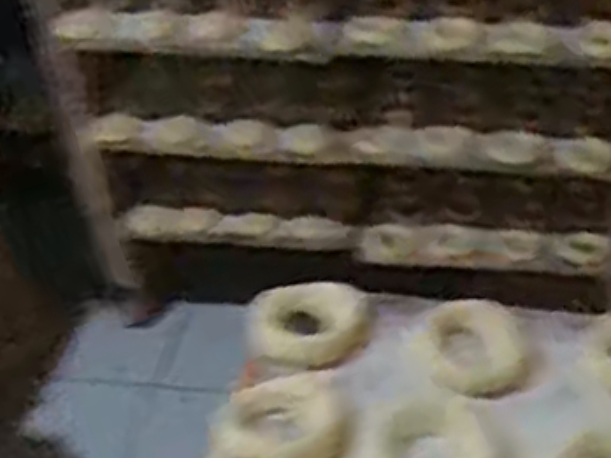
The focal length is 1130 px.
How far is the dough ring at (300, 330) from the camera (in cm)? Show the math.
Opposite edges: (244, 325), (368, 325)
Actual span: about 8.1 cm
Span in the image = 368 - 244 = 124 px
Distance = focal length * actual span / span in the image = 1130 * 8.1 / 124 = 73.8 cm
